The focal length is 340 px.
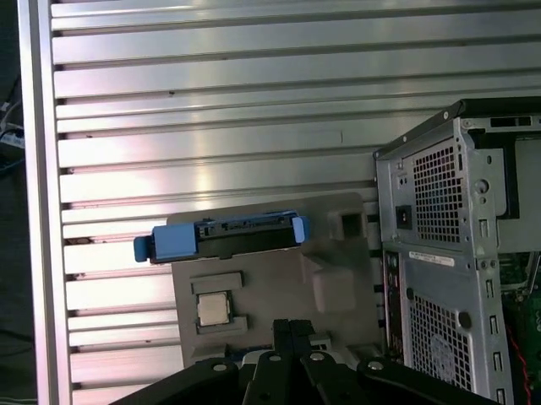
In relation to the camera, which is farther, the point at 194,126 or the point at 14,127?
the point at 14,127

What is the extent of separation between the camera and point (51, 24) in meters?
0.38

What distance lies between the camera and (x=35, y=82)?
378 millimetres

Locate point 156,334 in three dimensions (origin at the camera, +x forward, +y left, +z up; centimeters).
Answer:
(37.1, 12.4, -14.3)

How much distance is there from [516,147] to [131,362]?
1.346ft

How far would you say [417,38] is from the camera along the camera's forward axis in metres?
0.39

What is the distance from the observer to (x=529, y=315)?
1.187 feet

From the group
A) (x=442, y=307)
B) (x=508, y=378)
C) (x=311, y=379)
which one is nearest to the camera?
(x=311, y=379)

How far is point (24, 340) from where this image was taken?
1162mm

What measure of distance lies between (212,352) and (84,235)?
191 millimetres

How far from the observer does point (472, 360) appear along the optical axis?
215mm

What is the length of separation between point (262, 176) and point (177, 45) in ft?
0.59

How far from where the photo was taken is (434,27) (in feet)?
1.29

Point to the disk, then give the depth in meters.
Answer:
(228, 233), 0.222 meters

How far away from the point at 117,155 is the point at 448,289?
35.1 centimetres

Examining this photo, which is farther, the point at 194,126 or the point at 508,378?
the point at 194,126

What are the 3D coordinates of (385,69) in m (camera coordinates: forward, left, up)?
(0.389, -0.136, 0.160)

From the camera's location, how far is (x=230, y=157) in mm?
382
